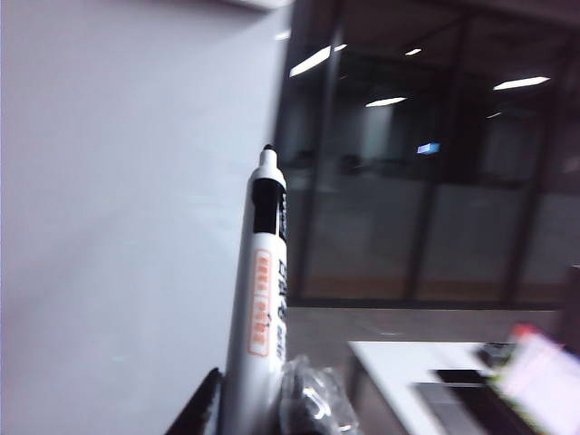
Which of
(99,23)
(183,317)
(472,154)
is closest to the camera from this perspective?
(99,23)

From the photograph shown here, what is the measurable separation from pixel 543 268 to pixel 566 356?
9.104ft

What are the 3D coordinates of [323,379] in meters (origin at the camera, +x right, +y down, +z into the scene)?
(0.007, 0.037, 0.094)

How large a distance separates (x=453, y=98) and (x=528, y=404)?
7.669 feet

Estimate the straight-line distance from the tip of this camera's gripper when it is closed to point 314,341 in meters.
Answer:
2.603

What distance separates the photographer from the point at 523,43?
2898 millimetres

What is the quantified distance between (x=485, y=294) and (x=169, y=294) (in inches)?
125.72

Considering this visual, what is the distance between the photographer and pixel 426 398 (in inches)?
42.67

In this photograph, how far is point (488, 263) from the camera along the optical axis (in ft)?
10.800

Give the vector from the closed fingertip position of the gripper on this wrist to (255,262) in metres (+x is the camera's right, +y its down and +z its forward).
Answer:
(-0.002, -0.024, 0.017)

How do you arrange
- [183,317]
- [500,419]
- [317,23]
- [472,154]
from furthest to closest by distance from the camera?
[472,154]
[317,23]
[500,419]
[183,317]

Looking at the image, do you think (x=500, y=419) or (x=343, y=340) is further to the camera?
(x=343, y=340)

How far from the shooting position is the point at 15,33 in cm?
58.8

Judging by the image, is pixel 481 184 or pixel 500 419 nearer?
pixel 500 419

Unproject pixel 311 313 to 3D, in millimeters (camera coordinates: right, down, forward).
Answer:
(115, 695, 2952)

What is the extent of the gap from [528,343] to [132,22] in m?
1.194

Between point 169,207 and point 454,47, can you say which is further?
point 454,47

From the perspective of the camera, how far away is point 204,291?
2.485 feet

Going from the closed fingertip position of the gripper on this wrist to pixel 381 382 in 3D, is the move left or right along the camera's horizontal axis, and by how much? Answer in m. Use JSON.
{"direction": "right", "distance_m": 0.244}

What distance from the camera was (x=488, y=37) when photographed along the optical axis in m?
2.837

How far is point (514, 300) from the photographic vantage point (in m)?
3.427

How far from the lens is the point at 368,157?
112.86 inches

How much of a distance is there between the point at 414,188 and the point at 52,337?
2658 millimetres

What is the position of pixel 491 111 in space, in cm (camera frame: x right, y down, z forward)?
(141.6, -75.2, 298.6)

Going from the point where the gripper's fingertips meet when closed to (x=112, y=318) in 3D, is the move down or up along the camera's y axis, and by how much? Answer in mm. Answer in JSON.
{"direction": "down", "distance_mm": 144}

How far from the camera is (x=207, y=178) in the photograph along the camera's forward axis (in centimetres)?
70.6

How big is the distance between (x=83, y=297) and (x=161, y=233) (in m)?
0.172
